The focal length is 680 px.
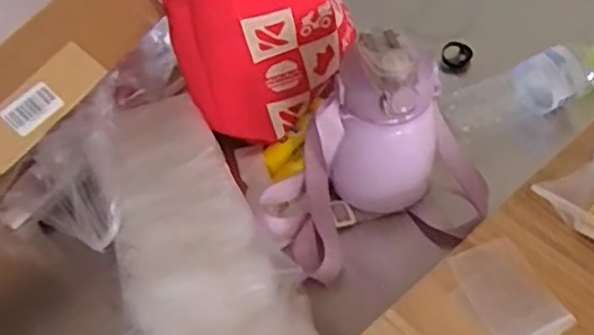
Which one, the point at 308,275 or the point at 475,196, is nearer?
the point at 308,275

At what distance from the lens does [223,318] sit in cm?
58.6

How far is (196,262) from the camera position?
0.61 meters

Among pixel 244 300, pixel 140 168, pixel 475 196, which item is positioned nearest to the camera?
pixel 244 300

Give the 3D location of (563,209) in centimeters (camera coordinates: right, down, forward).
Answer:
(23.9, 3.7, 61.1)

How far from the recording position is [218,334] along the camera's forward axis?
0.58m

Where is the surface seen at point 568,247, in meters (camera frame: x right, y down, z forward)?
(0.242, 0.071, 0.605)

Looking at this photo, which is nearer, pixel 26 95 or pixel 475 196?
pixel 26 95

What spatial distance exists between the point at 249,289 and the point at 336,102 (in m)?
0.19

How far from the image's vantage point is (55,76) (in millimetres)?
640

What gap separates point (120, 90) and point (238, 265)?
23.4 cm

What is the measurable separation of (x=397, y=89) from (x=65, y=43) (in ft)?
1.02

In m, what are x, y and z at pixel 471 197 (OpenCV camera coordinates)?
(0.190, 0.033, 0.741)

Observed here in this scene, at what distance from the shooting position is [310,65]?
0.72m

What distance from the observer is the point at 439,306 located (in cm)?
57.3

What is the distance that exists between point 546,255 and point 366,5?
0.53 meters

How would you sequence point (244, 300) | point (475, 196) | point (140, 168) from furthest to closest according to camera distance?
point (475, 196) → point (140, 168) → point (244, 300)

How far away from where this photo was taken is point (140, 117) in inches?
28.31

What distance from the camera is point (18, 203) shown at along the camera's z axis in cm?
69.9

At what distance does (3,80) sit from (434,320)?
0.43m

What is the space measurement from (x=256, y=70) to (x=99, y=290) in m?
0.28

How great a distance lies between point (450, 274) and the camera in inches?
23.31
